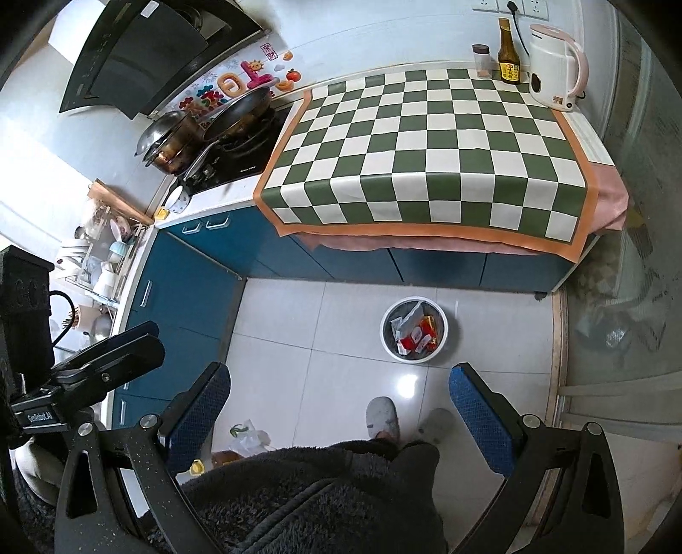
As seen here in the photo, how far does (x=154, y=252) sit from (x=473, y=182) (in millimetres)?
1308

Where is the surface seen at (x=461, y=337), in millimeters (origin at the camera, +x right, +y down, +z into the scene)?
(549, 204, 1078)

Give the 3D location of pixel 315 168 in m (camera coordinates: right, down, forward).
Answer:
(-0.060, -0.320, 0.637)

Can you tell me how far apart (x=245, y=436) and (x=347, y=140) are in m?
1.503

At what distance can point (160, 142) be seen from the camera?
2.654ft

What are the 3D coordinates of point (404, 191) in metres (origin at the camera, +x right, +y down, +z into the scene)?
(0.151, -0.226, 0.557)

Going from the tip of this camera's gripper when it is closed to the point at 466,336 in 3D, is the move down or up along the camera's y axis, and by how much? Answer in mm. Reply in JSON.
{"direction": "down", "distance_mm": 162}

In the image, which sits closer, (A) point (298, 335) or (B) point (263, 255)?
(B) point (263, 255)

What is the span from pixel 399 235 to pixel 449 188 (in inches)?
8.34

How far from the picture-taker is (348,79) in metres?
0.749

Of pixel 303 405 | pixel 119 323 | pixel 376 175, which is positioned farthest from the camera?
pixel 303 405

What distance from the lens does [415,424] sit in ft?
3.348

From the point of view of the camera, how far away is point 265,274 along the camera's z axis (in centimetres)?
148.8

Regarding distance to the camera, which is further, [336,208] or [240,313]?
[240,313]

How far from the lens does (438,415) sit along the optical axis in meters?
0.953

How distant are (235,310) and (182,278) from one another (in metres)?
0.464

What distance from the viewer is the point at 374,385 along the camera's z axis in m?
1.157

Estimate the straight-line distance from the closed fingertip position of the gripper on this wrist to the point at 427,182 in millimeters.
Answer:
507

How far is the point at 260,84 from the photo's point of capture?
813 millimetres

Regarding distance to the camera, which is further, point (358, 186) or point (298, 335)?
point (298, 335)

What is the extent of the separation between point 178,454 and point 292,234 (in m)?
0.813

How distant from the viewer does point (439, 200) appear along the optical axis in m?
0.547

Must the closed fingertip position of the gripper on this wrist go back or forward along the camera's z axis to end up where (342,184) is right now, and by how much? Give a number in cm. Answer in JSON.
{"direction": "forward", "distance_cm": 45.8}

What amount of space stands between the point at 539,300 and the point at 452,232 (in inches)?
29.96

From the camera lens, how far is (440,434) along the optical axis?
0.948 m

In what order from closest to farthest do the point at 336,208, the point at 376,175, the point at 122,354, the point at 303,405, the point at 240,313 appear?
1. the point at 122,354
2. the point at 376,175
3. the point at 336,208
4. the point at 303,405
5. the point at 240,313

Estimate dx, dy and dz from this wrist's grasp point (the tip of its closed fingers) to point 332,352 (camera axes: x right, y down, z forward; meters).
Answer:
(-0.030, 0.263, 1.167)
